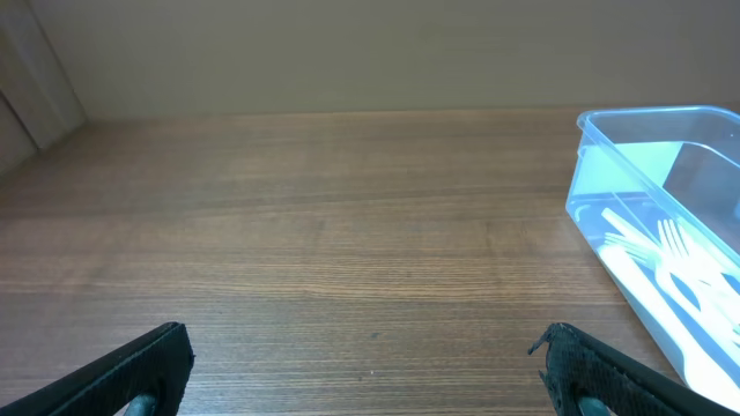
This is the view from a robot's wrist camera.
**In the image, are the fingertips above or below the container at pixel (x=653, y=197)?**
below

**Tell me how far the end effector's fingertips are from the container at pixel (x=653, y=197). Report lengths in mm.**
248 millimeters

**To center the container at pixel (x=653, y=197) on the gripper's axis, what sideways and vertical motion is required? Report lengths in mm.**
right 190 millimeters; down 30 millimeters

